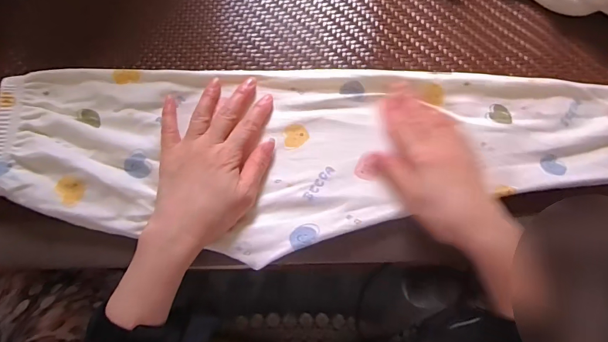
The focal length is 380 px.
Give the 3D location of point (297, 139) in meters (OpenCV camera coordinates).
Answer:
(-0.007, -0.034, 0.391)

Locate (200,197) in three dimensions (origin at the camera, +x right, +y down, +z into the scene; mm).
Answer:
(-90, 22, 333)

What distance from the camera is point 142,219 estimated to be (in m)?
0.356

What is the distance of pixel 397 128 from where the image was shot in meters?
0.386

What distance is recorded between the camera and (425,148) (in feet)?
1.221

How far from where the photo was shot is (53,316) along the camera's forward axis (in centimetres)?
40.7

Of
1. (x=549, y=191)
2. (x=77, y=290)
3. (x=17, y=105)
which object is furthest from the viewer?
(x=77, y=290)

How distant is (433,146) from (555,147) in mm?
135

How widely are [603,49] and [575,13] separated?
5.4 centimetres

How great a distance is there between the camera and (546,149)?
0.397 meters

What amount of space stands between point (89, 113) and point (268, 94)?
0.182 m

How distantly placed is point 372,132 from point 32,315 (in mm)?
397

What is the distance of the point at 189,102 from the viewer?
0.388m

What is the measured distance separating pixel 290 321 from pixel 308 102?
385 mm

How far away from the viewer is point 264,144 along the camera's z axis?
37.4cm

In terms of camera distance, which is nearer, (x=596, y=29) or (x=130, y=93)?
(x=130, y=93)

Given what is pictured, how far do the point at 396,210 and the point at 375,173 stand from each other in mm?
41

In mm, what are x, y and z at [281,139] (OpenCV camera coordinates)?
(-23, -33, 388)

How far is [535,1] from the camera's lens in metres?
0.450

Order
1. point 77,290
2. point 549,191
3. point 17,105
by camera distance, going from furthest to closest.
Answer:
point 77,290 > point 549,191 > point 17,105

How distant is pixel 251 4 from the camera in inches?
16.98

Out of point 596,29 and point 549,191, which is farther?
point 596,29

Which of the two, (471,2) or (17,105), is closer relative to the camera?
(17,105)
